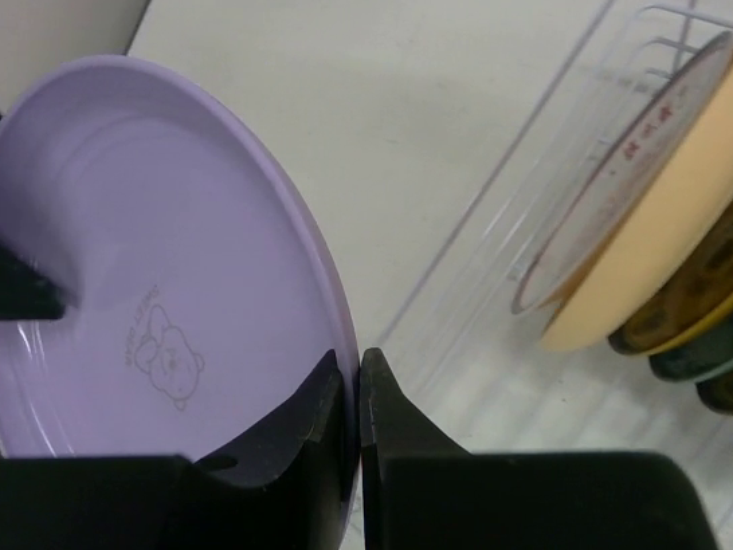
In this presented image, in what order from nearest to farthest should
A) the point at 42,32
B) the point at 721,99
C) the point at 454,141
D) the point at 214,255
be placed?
the point at 214,255
the point at 721,99
the point at 454,141
the point at 42,32

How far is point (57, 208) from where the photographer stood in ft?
0.68

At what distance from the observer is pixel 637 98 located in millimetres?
397

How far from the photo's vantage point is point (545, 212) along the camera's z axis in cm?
40.3

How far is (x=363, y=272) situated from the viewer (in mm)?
454

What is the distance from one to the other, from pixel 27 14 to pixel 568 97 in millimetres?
624

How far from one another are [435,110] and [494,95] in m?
0.05

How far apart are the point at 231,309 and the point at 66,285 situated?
3.46 inches

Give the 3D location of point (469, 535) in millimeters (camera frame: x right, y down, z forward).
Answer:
(6, 15, 30)

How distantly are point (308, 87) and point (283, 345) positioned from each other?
41.5 centimetres

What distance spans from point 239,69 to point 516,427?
1.486 feet

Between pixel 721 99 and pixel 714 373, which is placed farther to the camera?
pixel 714 373

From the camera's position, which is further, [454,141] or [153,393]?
[454,141]

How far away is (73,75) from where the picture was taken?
17.0 centimetres

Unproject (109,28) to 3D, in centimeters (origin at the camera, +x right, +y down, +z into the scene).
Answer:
(-34.7, -33.3, 72.5)

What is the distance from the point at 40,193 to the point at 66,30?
0.60 metres

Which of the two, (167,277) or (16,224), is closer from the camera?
(167,277)

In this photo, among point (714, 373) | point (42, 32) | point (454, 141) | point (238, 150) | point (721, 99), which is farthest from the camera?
point (42, 32)

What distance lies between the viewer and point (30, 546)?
30 mm

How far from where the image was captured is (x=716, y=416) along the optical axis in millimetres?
328

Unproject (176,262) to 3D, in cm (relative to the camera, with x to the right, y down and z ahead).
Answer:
(-6.7, -0.4, 18.8)

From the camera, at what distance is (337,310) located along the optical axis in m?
0.13

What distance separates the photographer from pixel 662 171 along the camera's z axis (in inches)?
8.00
